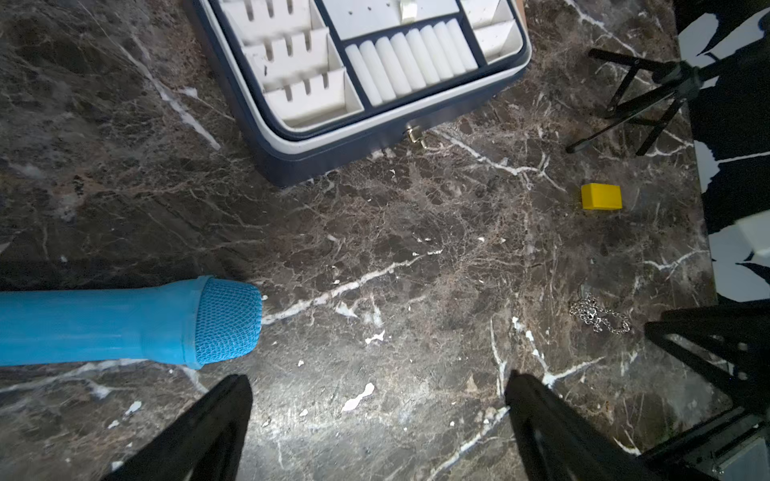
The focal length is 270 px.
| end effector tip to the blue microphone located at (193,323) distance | 11 cm |
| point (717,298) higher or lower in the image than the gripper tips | higher |
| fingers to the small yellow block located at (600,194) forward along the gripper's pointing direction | 26 cm |
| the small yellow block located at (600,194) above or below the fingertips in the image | above |
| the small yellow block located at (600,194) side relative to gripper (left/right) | right |
